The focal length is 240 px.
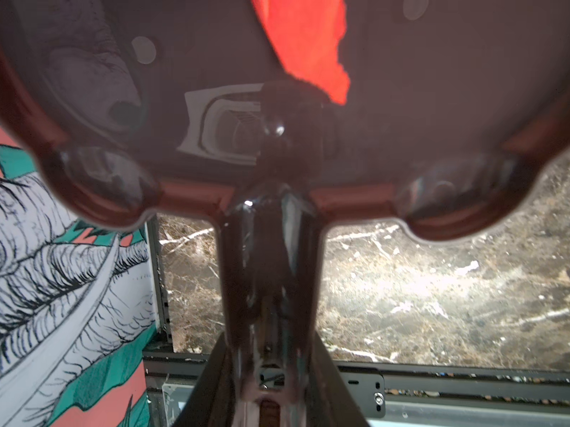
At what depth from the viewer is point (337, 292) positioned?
384mm

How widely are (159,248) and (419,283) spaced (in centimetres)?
42.4

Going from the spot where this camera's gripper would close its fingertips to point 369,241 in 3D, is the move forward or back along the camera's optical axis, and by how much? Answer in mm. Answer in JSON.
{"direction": "forward", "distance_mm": 273}

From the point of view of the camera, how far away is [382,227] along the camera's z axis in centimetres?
36.3

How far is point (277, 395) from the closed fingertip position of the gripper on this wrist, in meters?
0.031

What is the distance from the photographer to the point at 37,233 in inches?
10.72

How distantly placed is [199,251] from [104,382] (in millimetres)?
232

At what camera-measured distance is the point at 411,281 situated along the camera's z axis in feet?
1.211

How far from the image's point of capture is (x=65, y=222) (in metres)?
0.306

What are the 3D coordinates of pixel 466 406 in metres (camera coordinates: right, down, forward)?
(0.268, 0.268, 0.383)

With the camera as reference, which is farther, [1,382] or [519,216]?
[519,216]

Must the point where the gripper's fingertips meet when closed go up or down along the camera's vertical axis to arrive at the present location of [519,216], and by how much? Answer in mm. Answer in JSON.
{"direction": "up", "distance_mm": 45}

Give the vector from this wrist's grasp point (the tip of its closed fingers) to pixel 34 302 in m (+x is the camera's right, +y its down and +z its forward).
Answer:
(-0.290, 0.051, 0.173)

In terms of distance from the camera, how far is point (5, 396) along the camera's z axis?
9.41 inches

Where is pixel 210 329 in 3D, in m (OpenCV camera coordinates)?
(-0.133, 0.191, 0.421)

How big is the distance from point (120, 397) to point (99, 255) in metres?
0.231

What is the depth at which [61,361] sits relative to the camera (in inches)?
11.65

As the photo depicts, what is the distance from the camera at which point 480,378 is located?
378mm

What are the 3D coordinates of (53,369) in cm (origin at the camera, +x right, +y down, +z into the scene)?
(-29.1, 18.4, 28.7)

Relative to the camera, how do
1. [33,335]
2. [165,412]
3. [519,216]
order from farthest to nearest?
[165,412]
[519,216]
[33,335]

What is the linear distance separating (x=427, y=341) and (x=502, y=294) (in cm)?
11.8

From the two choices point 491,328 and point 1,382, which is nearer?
point 1,382

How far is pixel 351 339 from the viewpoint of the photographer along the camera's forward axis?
392 millimetres

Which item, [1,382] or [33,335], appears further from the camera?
[33,335]

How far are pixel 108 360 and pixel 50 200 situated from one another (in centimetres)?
24.9

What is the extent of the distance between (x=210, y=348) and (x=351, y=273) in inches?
10.84

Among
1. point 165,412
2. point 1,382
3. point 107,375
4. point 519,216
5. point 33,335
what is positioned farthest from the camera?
point 165,412
